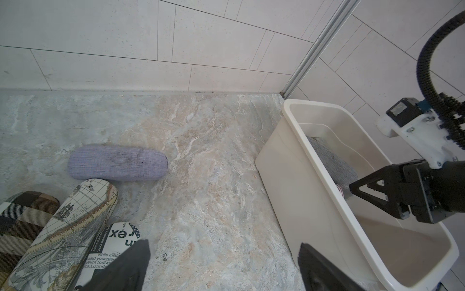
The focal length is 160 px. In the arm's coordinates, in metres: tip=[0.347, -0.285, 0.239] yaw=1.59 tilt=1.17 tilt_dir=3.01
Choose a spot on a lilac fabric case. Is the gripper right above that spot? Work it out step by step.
Lilac fabric case: at (104, 162)
Where the gripper would land: (178, 274)
Gap right in the image ≈ -0.156 m
Gap up in the image ≈ 0.144 m
Image right, in the arm's axes = (cos(yaw), sin(yaw)) = (cos(1.59), sin(1.59)) = (-0.019, 1.000)
Image up, in the arm's axes = (-sin(yaw), cos(yaw)) = (-1.000, -0.019)
Move = gap right × image right + gap up × image up = -0.156 × (-0.019, 1.000) + 0.144 × (-1.000, -0.019) = (-0.141, -0.159) m
New position = tip + move = (0.347, -0.285) + (-0.141, -0.159) = (0.206, -0.444) m
Distance to move = √((-0.141)² + (-0.159)²) = 0.213 m
Lined up (within 0.02 m)? 0.213 ≥ 0.02, so no
